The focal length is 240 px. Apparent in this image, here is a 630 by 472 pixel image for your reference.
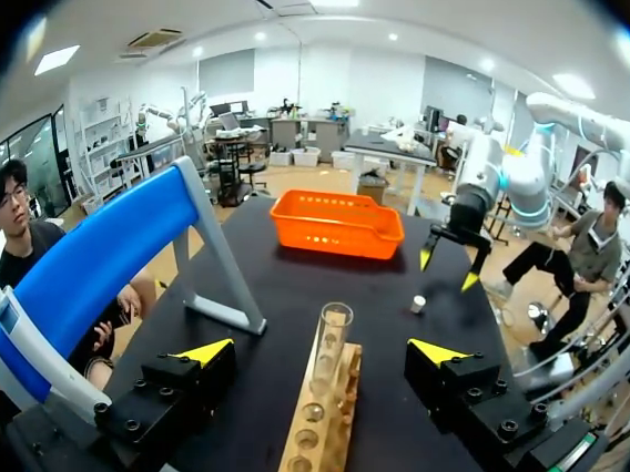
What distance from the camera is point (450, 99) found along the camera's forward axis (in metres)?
3.947

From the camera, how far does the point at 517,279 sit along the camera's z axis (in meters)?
1.224

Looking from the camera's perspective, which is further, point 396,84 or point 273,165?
point 396,84

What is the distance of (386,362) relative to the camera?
0.310m

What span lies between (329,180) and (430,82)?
11.633ft

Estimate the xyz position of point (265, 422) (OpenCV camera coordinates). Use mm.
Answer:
(-66, 239, 228)

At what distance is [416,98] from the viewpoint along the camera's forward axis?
161.69 inches

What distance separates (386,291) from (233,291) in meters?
0.288

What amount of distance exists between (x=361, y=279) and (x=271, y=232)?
26.6 centimetres

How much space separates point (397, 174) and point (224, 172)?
2.800 m

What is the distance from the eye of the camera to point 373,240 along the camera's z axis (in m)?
0.489

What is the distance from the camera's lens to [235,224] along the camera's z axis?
632mm

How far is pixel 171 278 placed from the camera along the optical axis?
4.900ft

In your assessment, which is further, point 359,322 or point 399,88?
point 399,88

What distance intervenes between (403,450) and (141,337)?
457 millimetres

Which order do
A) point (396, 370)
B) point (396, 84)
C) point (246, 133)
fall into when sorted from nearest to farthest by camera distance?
point (396, 370) → point (246, 133) → point (396, 84)

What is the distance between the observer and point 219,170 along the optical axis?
2409mm

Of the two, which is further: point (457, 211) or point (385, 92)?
point (385, 92)

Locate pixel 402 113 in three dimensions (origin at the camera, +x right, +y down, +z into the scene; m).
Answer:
(1.843, -2.688, 4.356)

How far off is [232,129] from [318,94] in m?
3.076

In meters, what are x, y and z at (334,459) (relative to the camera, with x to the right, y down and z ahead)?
(0.022, 0.255, 0.179)

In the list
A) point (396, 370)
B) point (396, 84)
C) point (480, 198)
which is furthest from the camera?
point (396, 84)

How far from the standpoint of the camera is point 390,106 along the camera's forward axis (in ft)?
14.200
